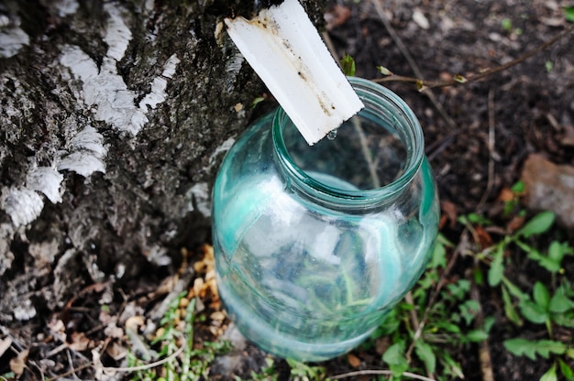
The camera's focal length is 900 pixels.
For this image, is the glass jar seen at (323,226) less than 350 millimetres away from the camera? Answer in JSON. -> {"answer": false}
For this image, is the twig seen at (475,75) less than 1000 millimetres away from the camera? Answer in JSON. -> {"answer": true}
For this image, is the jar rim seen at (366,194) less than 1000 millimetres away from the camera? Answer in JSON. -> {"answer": true}
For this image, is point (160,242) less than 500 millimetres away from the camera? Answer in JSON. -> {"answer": false}
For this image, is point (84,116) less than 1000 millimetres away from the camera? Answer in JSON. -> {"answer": true}
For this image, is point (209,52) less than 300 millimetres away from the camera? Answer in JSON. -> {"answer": false}
